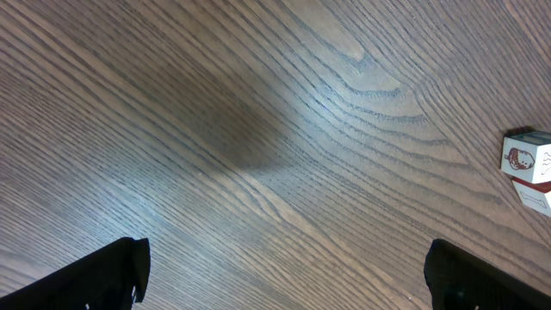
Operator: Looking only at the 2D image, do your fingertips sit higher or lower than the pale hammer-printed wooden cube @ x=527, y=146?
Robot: lower
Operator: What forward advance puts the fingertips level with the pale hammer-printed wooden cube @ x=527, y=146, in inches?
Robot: 4.7 inches
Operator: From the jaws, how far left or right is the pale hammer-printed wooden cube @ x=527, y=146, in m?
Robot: 0.188 meters right
